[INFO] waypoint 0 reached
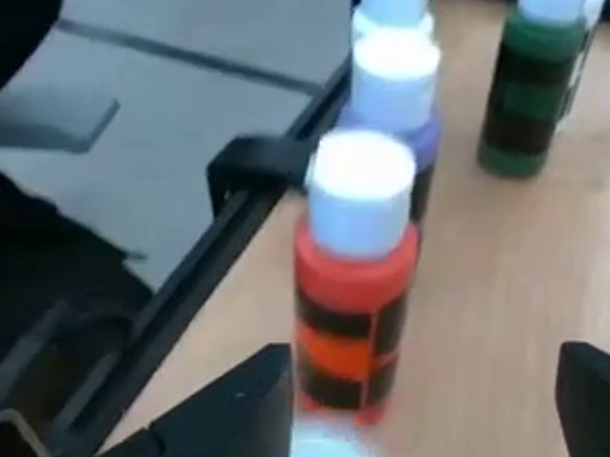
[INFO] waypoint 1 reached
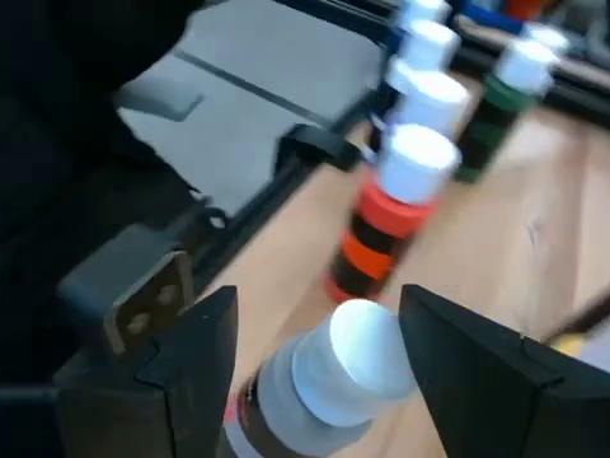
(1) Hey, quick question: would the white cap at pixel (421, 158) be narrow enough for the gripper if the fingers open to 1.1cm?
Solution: no
